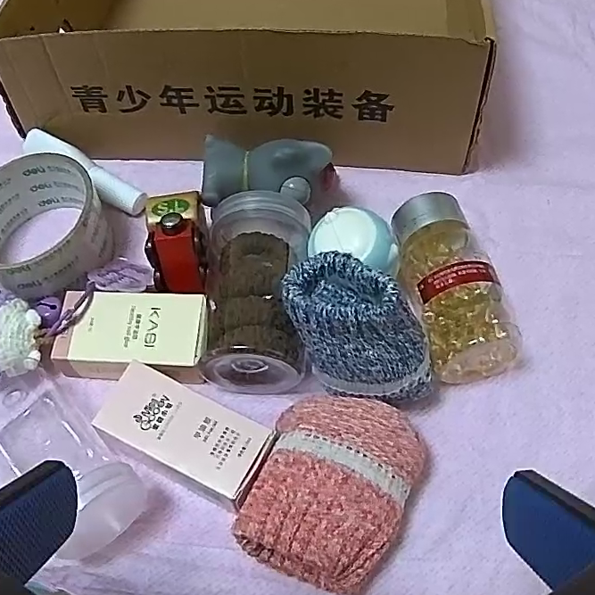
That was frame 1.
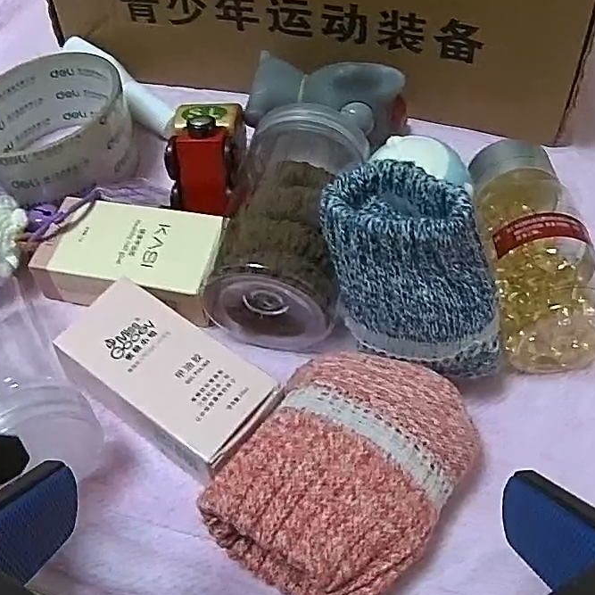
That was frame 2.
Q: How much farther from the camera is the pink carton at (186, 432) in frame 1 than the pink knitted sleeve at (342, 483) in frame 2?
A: 4.0 in
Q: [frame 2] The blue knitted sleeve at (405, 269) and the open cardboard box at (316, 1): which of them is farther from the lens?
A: the open cardboard box
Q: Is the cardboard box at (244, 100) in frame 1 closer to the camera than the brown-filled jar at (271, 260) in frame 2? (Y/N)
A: N
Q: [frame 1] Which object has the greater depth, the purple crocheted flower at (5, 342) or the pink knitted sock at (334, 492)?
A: the purple crocheted flower
